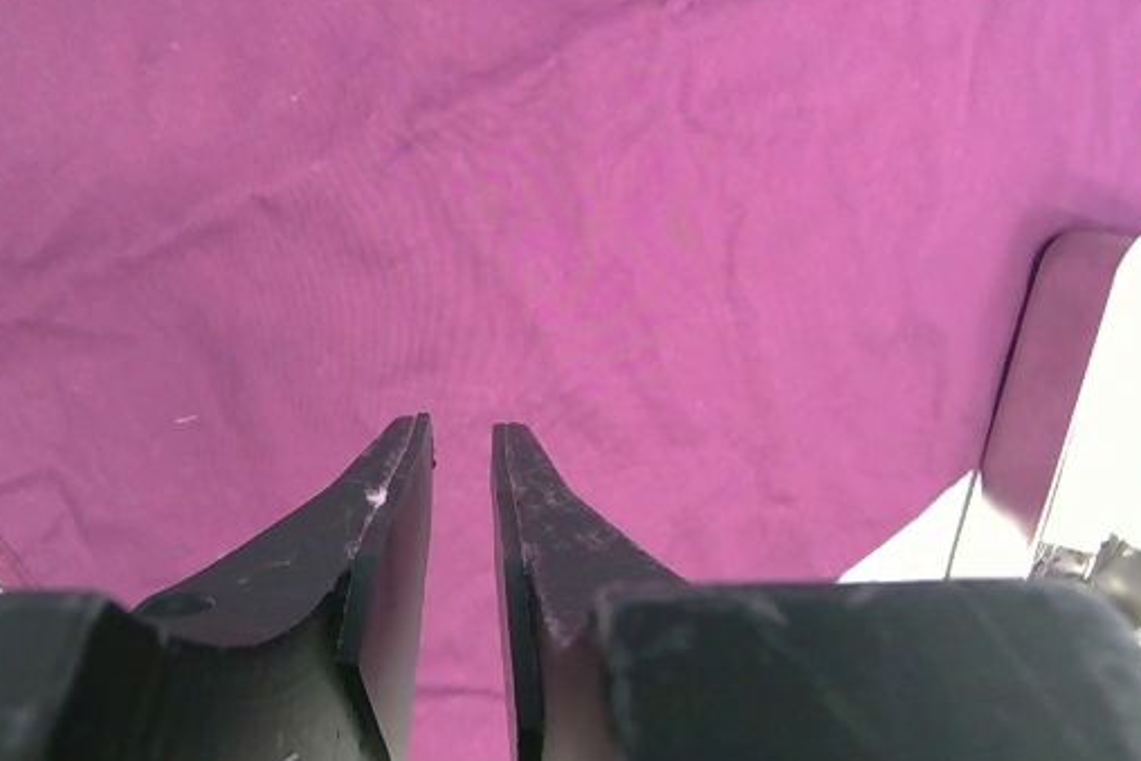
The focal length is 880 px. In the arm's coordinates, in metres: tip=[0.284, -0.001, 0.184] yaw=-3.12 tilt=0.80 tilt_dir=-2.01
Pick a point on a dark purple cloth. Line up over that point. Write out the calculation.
Dark purple cloth: at (225, 129)
Going straight down, the gripper lands at: (270, 299)
Gap right in the picture ≈ -0.012 m
Gap up in the picture ≈ 0.058 m
Picture right, in the arm's axes = (cos(yaw), sin(yaw)) = (cos(-3.12), sin(-3.12)) = (-1.000, -0.022)
Picture up, in the arm's axes = (-sin(yaw), cos(yaw)) = (0.022, -1.000)
Move = gap right · picture right + gap up · picture up = -0.012 · (-1.000, -0.022) + 0.058 · (0.022, -1.000) = (0.013, -0.058) m
Goal = tip + move = (0.284, -0.001) + (0.013, -0.058) = (0.297, -0.059) m
Length of the move = √(0.013² + (-0.058)²) = 0.059 m
Lined up to begin with (within 0.02 m)? 0.059 ≥ 0.02, so no
